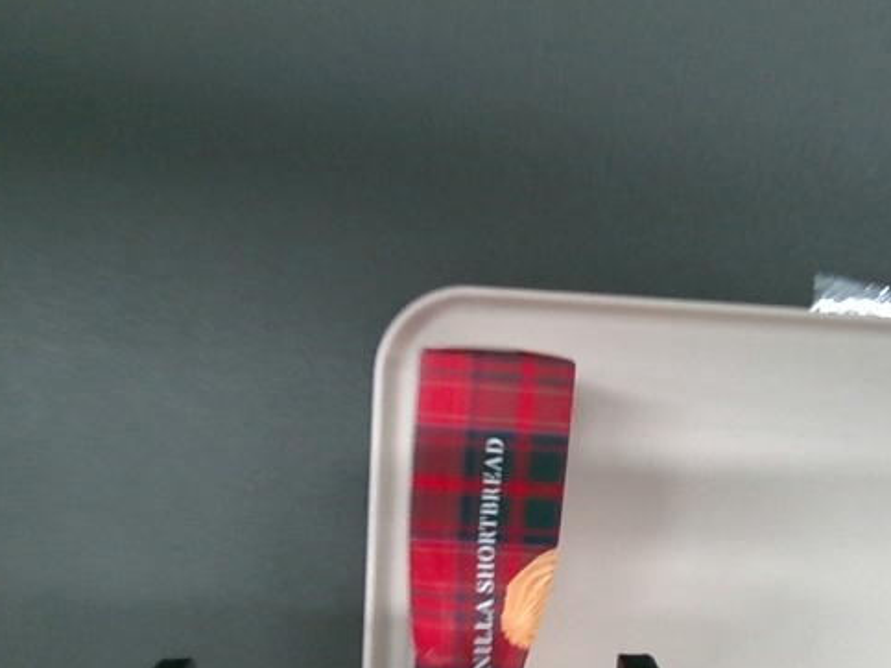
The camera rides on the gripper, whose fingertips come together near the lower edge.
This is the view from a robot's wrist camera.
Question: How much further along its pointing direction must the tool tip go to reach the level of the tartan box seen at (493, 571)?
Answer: 0.018 m.

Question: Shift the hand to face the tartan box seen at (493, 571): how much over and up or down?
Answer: Right by 0.022 m / up by 0.015 m.

